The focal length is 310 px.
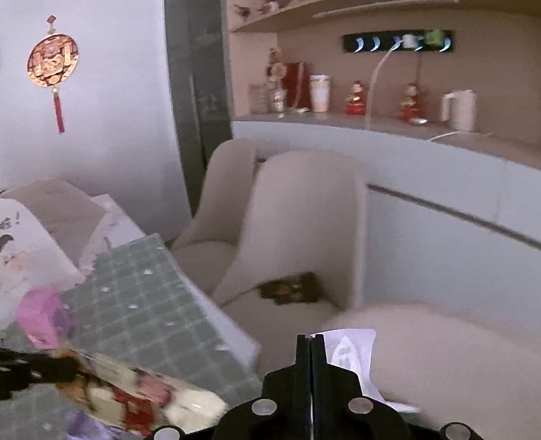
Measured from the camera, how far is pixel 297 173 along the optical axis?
95.4cm

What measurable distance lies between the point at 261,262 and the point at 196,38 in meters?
1.417

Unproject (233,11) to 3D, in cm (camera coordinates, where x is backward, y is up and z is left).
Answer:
(-130.2, 105.3, 21.4)

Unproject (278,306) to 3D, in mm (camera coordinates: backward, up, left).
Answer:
(-988, -281, -24)

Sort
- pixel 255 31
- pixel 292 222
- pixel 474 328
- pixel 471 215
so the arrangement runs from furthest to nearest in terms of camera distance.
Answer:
pixel 255 31 > pixel 292 222 > pixel 471 215 > pixel 474 328

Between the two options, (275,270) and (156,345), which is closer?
(156,345)

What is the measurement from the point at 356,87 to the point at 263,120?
1.408 feet

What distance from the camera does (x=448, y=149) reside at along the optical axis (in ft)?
2.358

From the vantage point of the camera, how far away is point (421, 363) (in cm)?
25.9

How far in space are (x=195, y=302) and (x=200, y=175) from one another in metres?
1.663

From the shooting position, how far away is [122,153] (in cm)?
206.6

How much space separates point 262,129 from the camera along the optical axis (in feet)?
4.417

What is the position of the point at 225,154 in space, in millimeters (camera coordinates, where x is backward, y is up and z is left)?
(-1307, 280, 195)

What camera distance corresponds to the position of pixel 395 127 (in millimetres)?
904

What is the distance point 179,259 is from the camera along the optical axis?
1.362 metres

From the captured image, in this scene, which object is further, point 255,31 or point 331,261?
point 255,31

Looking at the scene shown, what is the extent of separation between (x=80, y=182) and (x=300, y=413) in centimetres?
233.7

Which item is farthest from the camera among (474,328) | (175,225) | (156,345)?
(175,225)

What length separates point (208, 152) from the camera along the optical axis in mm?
1889

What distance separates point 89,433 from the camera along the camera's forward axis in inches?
9.35

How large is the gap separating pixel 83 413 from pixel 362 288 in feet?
2.481

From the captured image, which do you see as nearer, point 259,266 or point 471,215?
point 471,215

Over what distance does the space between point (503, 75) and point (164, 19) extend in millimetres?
2161
